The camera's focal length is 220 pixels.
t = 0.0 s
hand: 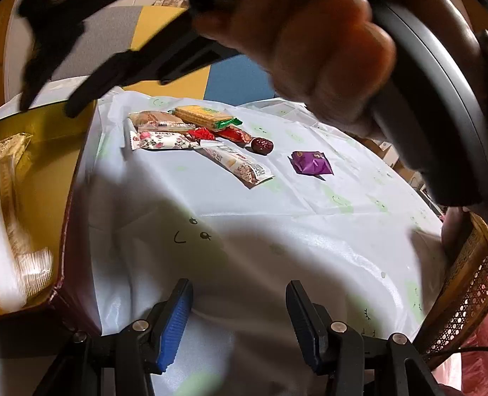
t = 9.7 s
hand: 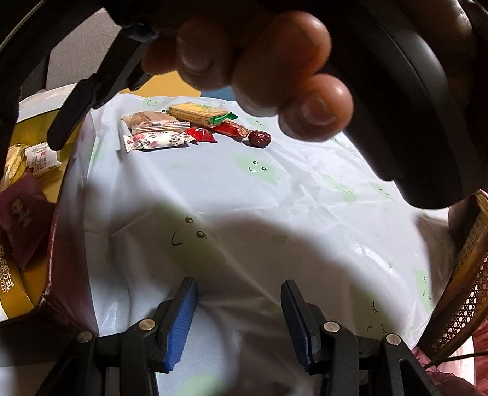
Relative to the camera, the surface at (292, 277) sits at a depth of 14 cm.
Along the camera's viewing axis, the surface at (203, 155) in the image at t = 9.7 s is 25 cm out.
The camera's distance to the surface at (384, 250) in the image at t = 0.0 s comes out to 23 cm.
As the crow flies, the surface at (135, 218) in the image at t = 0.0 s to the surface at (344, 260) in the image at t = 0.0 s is 19 cm.
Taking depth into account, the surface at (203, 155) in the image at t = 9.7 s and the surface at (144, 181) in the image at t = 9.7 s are 9 cm apart.
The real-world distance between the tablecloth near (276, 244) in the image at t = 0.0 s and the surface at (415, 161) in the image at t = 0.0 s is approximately 14 cm.
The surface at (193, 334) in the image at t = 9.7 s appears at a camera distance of 10 cm.
